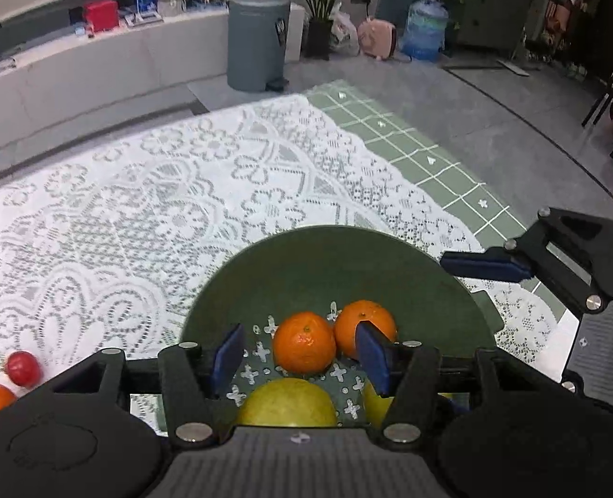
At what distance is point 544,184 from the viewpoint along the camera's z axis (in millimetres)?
1281

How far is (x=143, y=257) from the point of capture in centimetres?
31.1

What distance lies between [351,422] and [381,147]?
0.37 metres

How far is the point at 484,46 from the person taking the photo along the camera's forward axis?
2.32 metres

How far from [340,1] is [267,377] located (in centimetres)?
209.8

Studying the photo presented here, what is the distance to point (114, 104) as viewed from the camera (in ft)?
4.10

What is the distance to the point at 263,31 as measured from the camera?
1184 millimetres

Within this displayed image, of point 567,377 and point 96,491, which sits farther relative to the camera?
point 567,377

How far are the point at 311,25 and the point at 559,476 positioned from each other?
195.3 centimetres

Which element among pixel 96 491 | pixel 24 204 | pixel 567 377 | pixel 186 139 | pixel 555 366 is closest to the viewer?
pixel 96 491

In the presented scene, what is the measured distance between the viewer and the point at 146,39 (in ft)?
3.71

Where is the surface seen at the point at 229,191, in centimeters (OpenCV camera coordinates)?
(-8.5, -6.4, 38.0)

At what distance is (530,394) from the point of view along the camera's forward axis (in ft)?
0.21

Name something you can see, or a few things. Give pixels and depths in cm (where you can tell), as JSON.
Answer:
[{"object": "dark green bowl", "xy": [336, 270], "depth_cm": 27.2}, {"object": "low white counter", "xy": [61, 67], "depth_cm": 98.4}, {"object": "green checked mat", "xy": [440, 166], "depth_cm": 46.4}, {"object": "small red fruit", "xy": [24, 368], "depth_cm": 20.0}, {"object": "grey bin", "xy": [257, 40], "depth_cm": 122.0}, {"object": "white lace tablecloth", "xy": [132, 223]}]

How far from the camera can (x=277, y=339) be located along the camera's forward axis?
24.5cm

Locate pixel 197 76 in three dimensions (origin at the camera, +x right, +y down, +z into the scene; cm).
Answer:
(-48.4, -77.3, 139.9)

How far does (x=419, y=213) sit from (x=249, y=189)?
0.643ft

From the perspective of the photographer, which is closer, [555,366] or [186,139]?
[555,366]
